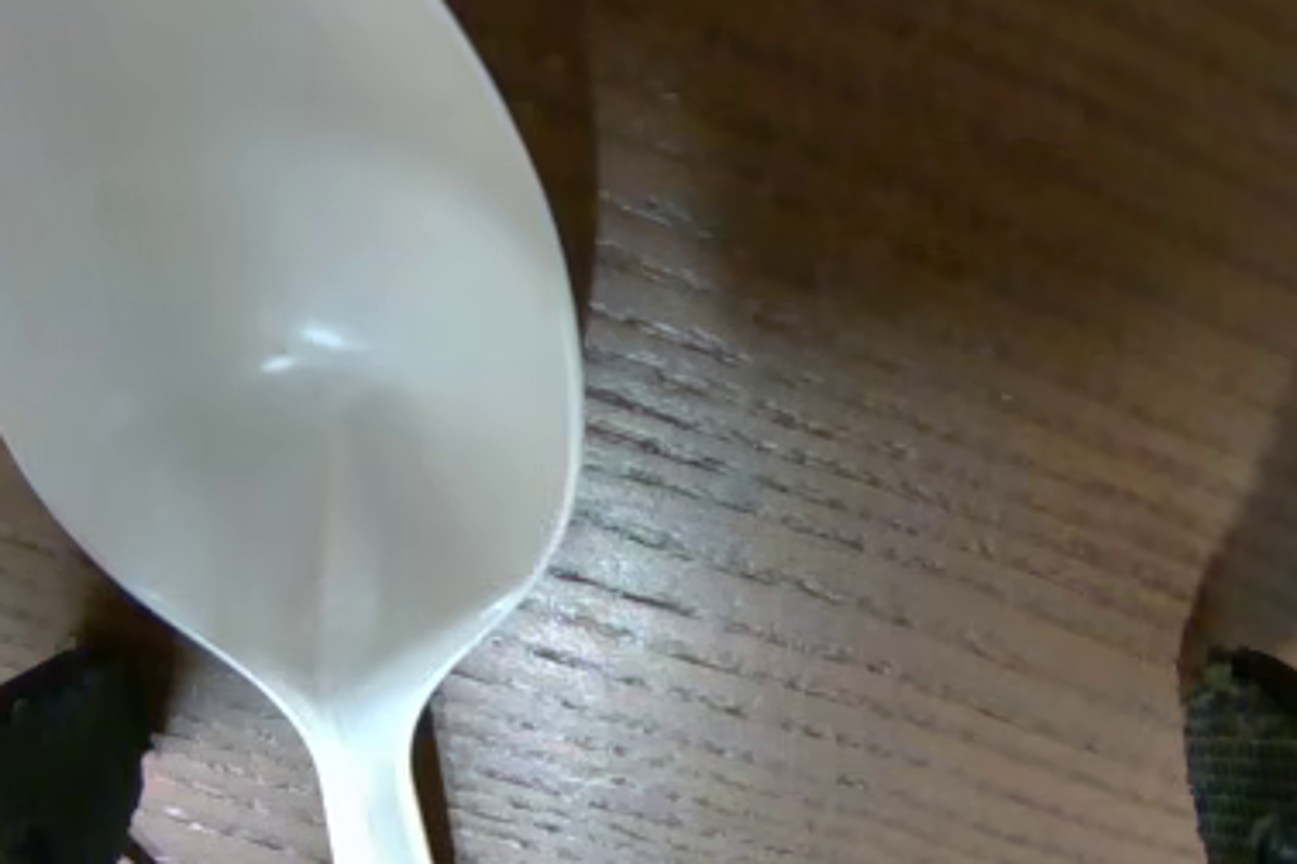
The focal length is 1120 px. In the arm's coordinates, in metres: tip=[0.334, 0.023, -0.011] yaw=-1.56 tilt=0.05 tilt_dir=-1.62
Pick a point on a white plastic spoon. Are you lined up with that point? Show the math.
White plastic spoon: at (256, 277)
Going straight down, the gripper lands at: (638, 692)
Error right in the picture ~ -0.026 m
Error up in the picture ~ 0.041 m
Picture right, in the arm's axes = (cos(yaw), sin(yaw)) = (cos(-1.56), sin(-1.56)) = (0.011, -1.000)
Picture up, in the arm's axes = (-sin(yaw), cos(yaw)) = (1.000, 0.011)
Move = error right * picture right + error up * picture up = -0.026 * (0.011, -1.000) + 0.041 * (1.000, 0.011) = (0.041, 0.026) m
Target = tip + move = (0.334, 0.023) + (0.041, 0.026) = (0.375, 0.049) m
Length of the move = sqrt(0.041**2 + 0.026**2) = 0.049 m
Lined up (within 0.02 m)? 0.049 >= 0.02, so no
